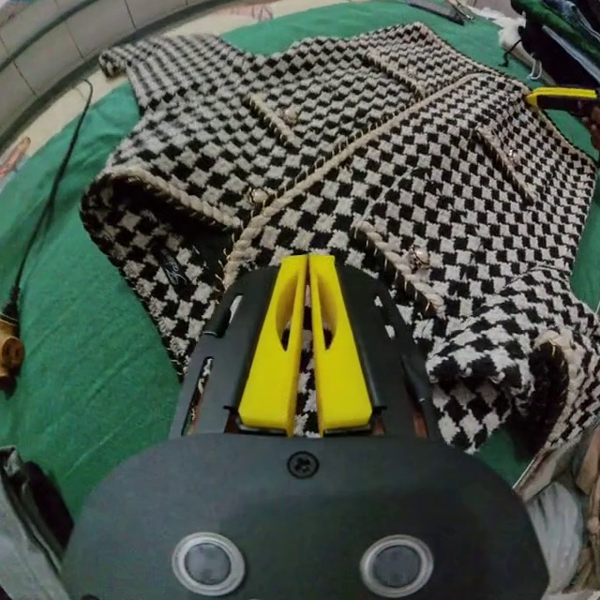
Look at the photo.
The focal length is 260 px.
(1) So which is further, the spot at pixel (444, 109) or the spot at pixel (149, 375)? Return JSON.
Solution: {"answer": "spot at pixel (444, 109)"}
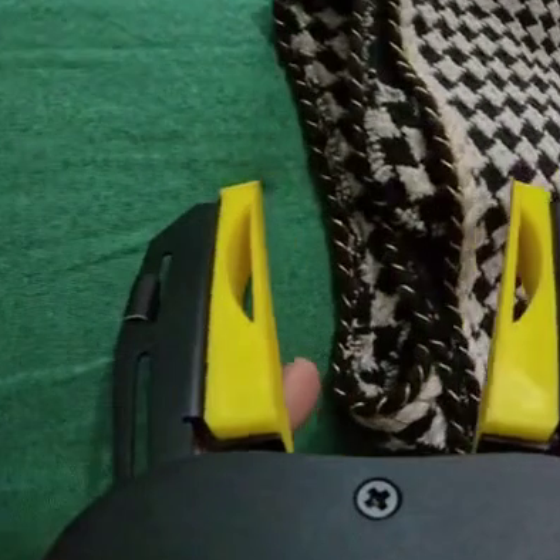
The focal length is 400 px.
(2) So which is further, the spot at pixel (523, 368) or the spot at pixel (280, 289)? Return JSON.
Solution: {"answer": "spot at pixel (280, 289)"}
